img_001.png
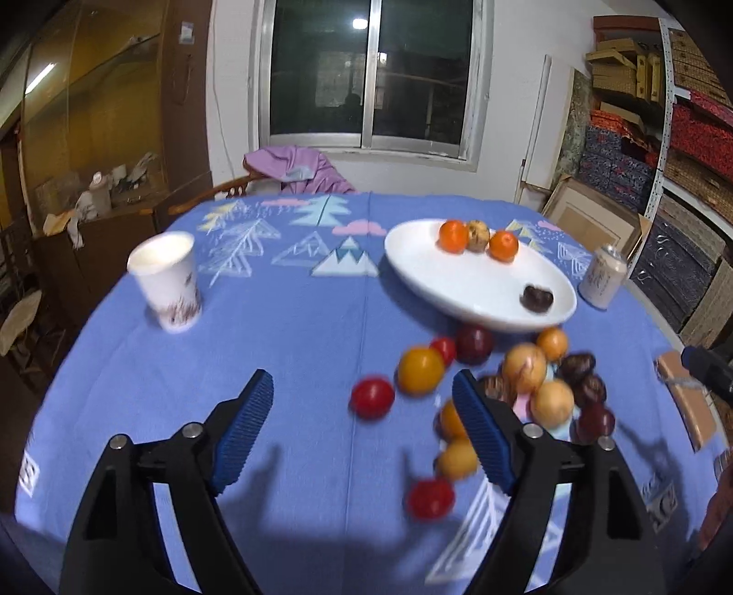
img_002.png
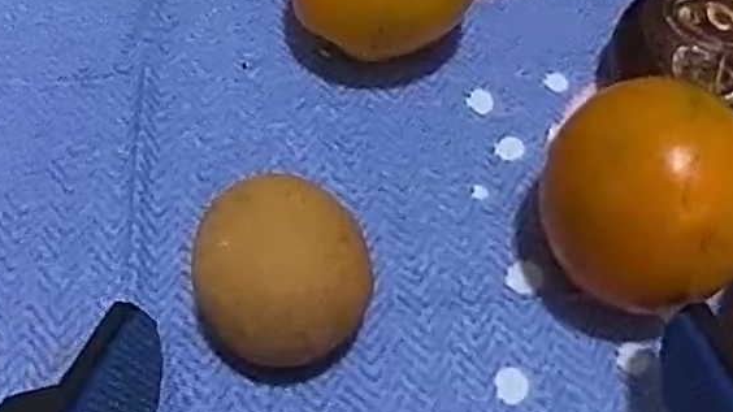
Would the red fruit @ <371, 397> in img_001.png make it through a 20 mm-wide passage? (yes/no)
no
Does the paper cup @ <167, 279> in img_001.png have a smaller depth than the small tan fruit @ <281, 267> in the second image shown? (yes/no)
no
